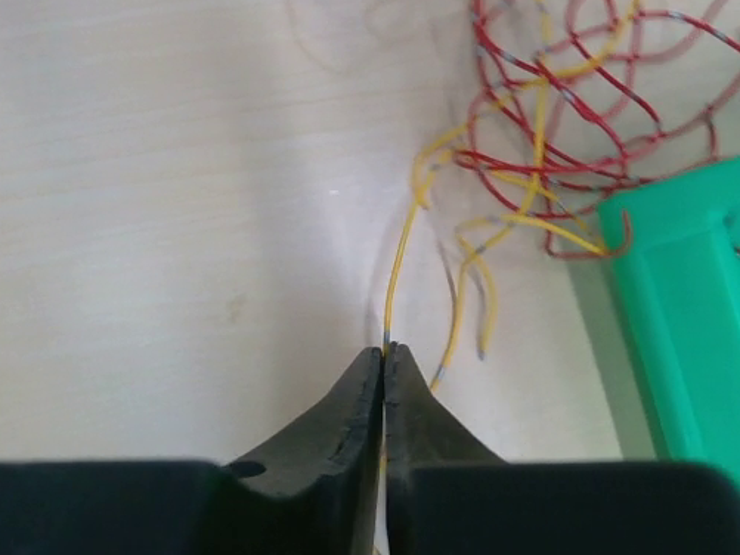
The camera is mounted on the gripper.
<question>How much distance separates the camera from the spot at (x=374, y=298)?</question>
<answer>About 17.2cm.</answer>
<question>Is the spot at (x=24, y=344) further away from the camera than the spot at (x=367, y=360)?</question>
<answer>Yep.</answer>
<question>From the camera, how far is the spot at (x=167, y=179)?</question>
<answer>About 16.7cm.</answer>
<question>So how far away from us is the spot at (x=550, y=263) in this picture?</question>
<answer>About 17.8cm.</answer>
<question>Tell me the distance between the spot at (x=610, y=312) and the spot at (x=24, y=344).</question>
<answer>About 17.0cm.</answer>
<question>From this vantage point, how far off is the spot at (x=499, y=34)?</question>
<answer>About 17.9cm.</answer>
